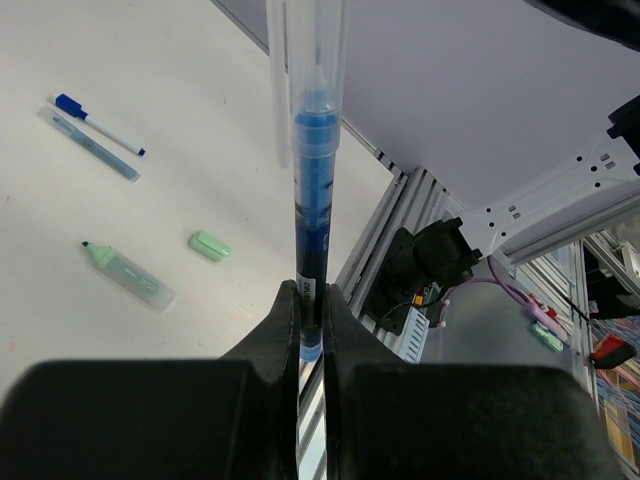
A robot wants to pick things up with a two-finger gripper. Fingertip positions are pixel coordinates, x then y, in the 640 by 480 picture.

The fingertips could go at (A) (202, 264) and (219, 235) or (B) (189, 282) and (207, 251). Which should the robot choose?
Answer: A

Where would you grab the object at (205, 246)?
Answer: [[171, 234], [243, 260]]

